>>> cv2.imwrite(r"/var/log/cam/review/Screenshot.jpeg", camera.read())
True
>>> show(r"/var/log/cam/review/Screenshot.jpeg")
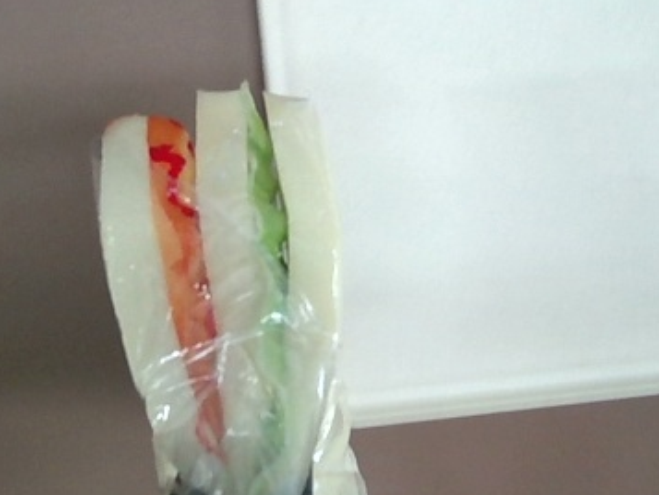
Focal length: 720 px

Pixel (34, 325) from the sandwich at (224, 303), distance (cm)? 26.5 centimetres
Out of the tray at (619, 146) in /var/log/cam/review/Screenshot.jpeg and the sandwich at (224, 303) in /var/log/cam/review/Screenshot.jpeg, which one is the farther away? the tray
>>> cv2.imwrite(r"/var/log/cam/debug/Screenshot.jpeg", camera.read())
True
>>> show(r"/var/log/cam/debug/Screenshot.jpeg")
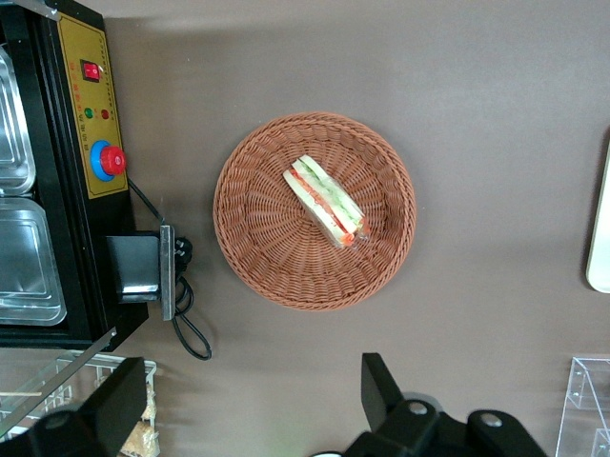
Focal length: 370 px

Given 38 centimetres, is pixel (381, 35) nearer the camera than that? nope
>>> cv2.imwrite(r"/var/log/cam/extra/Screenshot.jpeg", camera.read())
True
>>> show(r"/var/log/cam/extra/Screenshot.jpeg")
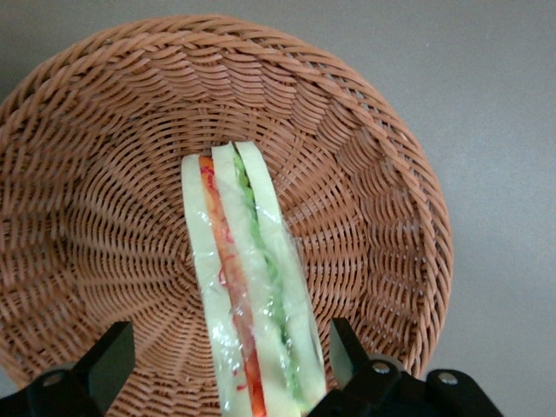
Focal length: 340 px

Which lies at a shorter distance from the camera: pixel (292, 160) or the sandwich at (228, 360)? the sandwich at (228, 360)
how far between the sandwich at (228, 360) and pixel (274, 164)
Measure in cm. 12.3 centimetres
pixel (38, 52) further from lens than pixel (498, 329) nope
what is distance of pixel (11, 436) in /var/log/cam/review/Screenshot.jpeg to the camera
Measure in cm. 40.9 centimetres
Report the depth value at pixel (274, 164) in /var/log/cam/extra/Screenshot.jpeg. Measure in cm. 22.1 centimetres
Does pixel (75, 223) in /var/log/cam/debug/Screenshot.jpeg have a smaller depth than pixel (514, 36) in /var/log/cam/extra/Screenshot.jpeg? nope
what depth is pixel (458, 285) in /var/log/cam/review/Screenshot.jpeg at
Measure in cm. 39.5 centimetres
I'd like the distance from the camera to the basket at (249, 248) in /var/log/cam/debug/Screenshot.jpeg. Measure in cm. 58.5 centimetres
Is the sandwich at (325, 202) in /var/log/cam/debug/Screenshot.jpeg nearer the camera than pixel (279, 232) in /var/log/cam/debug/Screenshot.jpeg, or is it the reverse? the sandwich at (325, 202) in /var/log/cam/debug/Screenshot.jpeg
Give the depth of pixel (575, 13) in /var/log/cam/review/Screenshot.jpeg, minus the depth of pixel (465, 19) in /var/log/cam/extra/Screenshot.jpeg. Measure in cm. 13.3 centimetres
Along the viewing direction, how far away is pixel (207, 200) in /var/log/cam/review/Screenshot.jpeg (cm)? 17.3 centimetres
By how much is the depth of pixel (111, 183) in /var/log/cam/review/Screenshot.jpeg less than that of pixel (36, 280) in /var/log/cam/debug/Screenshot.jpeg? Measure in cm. 35.2 centimetres
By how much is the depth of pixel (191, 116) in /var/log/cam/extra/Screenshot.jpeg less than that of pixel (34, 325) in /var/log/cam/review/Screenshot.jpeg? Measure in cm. 17.1 centimetres
